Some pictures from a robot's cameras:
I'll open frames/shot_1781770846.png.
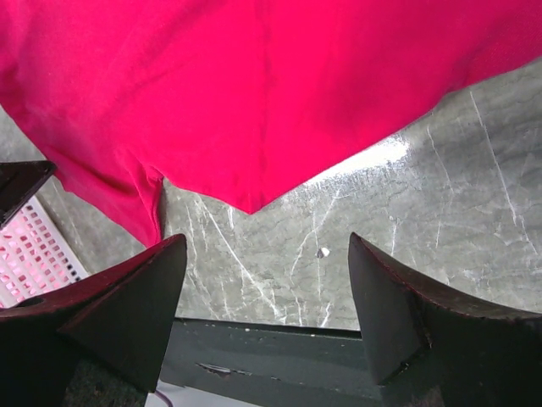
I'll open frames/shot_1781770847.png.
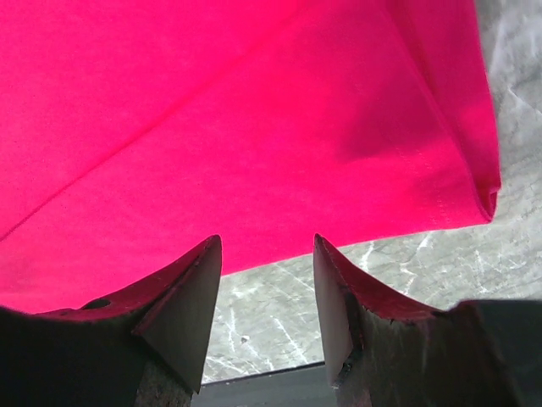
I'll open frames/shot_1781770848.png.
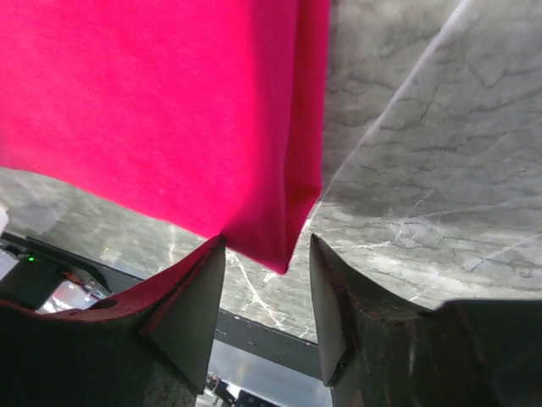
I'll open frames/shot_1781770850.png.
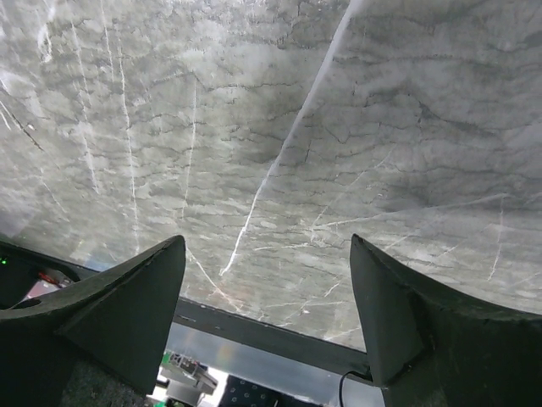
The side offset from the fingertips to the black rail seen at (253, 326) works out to 2.4 cm left.
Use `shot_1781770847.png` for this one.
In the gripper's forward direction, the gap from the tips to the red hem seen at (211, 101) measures 5.4 cm.
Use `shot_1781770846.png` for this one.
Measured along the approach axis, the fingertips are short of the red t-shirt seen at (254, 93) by 10.0 cm.
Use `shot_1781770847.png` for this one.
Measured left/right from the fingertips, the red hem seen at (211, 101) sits 2.6 cm left.
